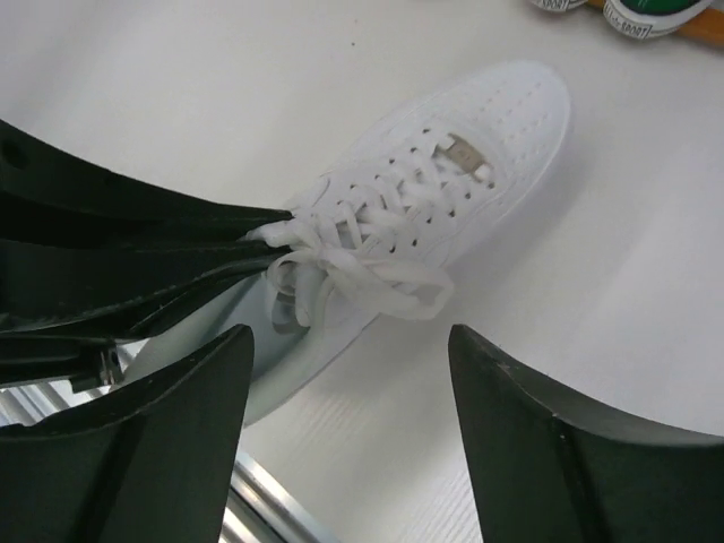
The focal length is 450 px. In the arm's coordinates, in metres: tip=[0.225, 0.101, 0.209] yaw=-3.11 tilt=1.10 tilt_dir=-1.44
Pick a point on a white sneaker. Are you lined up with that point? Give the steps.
White sneaker: at (428, 181)
Going straight down, the gripper lands at: (404, 357)
Offset right in the image: about 0.026 m
Offset up in the image: about 0.074 m
Image right, in the arm's axes = (cos(yaw), sin(yaw)) = (cos(-3.11), sin(-3.11)) = (-1.000, -0.032)
Image up, in the arm's axes = (-sin(yaw), cos(yaw)) = (0.032, -1.000)
Move = offset right * image right + offset up * image up = 0.026 * (-1.000, -0.032) + 0.074 * (0.032, -1.000) = (-0.024, -0.075) m
Target = tip + move = (0.225, 0.101) + (-0.024, -0.075) = (0.201, 0.026) m
Distance to move = sqrt((-0.024)^2 + (-0.075)^2) = 0.079 m
Lined up (within 0.02 m)? 0.079 >= 0.02, so no
